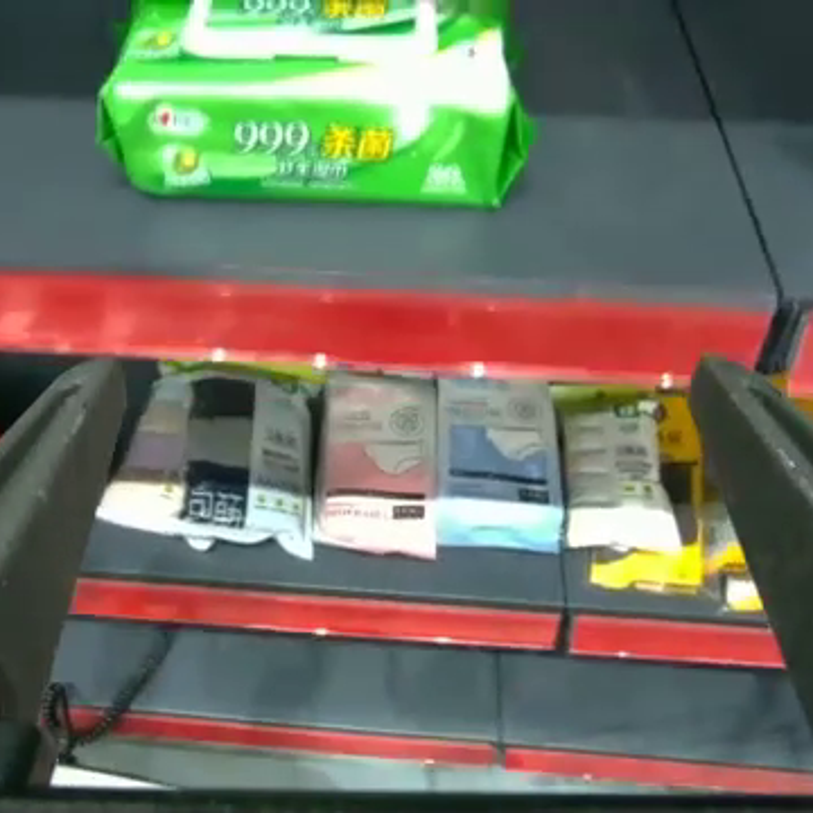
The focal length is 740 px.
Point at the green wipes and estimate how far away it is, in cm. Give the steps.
Pixel: (312, 102)
Edges: (100, 103), (520, 103)
Span in pixels = 520 - 100 = 420 px
Real span ≈ 18.8 cm
Distance from the camera = focal length · real span / span in pixels = 740 · 18.8 / 420 = 33.1 cm
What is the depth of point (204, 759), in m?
1.055
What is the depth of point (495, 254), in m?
0.347
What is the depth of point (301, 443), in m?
0.761
